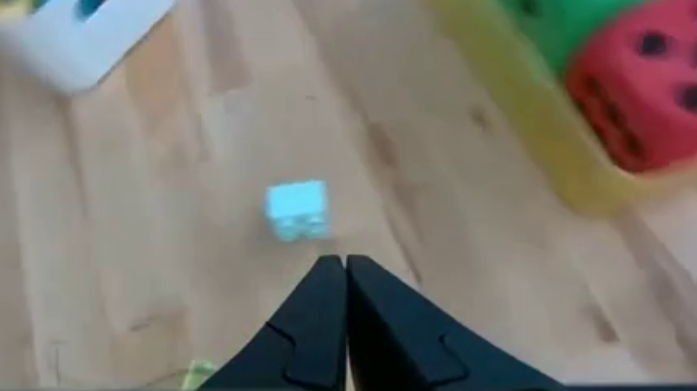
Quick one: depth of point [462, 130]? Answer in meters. ~0.351 m
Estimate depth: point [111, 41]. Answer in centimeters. ~35.8 cm
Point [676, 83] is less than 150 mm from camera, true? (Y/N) N
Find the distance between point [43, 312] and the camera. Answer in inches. ~11.8 in
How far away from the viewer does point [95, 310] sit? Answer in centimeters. ~30.0 cm
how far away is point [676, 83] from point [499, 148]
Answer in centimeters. ~10.4 cm
